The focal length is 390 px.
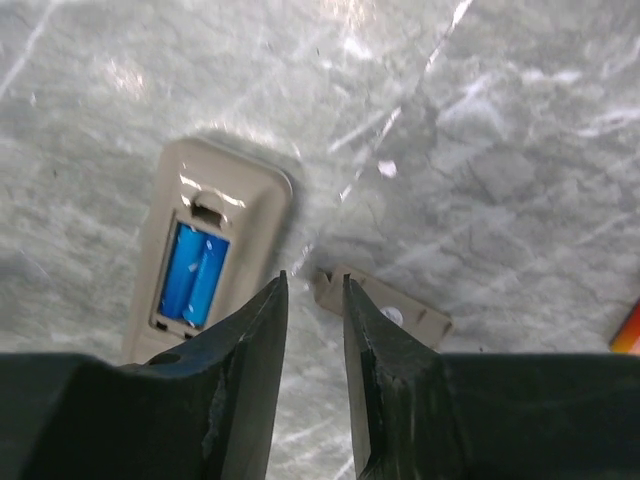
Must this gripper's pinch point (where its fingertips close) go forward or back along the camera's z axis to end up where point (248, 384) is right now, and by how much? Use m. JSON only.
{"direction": "back", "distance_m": 0.068}

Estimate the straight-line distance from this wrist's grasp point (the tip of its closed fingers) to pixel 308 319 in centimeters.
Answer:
3.4

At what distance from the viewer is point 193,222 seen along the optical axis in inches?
5.62

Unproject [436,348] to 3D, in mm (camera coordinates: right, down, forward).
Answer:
(49, 49, 175)

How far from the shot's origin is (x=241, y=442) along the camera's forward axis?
7.6 cm

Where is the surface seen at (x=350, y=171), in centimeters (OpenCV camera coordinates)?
(0.9, -2.5, 15.0)

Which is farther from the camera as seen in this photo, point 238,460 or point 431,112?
point 431,112

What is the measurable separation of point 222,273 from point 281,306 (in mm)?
33

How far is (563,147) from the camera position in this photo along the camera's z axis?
13.7 centimetres

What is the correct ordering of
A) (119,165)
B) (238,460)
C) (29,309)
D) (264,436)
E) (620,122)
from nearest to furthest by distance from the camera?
(238,460) < (264,436) < (620,122) < (119,165) < (29,309)

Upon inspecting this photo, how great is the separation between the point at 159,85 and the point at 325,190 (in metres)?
0.074

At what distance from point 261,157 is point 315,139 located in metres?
0.022

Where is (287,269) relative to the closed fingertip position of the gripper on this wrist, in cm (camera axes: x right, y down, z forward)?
(-1.2, -0.5, 2.0)

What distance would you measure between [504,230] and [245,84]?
0.367ft

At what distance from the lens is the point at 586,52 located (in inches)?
4.96

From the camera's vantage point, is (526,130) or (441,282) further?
(441,282)

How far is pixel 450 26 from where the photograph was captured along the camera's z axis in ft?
0.420

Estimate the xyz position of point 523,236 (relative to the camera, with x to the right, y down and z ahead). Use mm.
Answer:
(76, -1, 151)

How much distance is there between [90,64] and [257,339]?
0.421ft

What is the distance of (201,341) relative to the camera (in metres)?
0.086

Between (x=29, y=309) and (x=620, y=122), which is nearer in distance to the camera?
(x=620, y=122)

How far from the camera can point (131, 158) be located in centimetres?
15.9

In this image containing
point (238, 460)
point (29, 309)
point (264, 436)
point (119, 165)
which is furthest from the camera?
point (29, 309)

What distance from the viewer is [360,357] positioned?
2.99 inches

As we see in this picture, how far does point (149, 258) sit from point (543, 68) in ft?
0.517

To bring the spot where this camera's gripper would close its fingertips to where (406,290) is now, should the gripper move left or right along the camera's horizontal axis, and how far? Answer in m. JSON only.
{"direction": "right", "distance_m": 0.039}

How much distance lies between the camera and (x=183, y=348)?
0.082m
